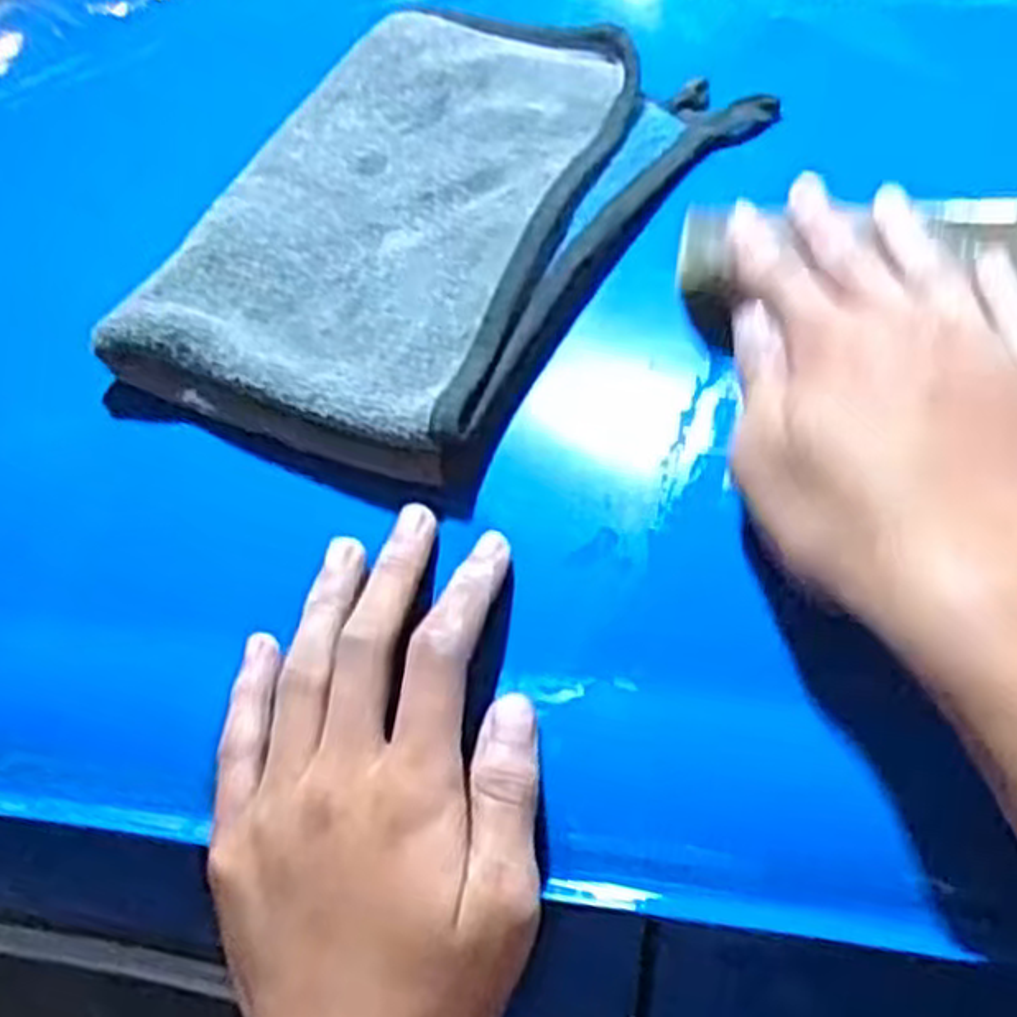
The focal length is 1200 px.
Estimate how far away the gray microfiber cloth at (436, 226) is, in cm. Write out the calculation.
Opposite edges: (108, 403), (776, 101)
Actual size ≈ 25.7 cm
Apparent size = √((776 - 108)² + (403 - 101)²) = 733 px
Distance from the camera = focal length × actual size / apparent size = 1200 × 25.7 / 733 = 42.1 cm
